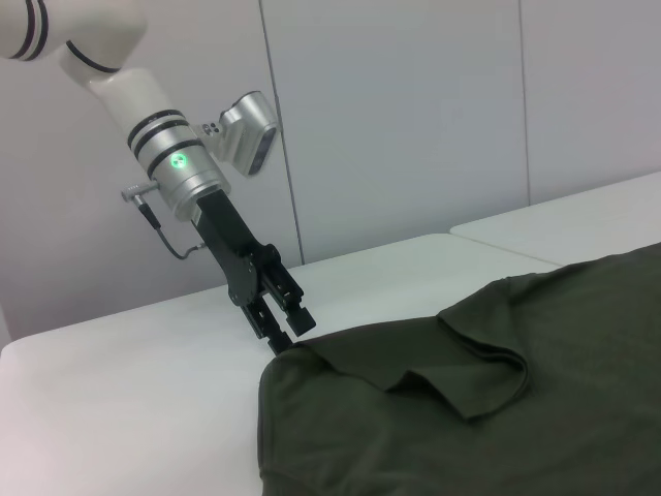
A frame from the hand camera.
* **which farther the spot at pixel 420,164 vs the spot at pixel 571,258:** The spot at pixel 420,164
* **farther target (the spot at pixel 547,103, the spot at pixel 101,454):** The spot at pixel 547,103
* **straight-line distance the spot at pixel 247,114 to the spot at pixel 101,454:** 322 millimeters
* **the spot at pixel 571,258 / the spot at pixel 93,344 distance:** 561 millimeters
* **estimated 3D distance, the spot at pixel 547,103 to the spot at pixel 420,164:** 241 millimeters
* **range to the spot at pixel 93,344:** 705 millimeters
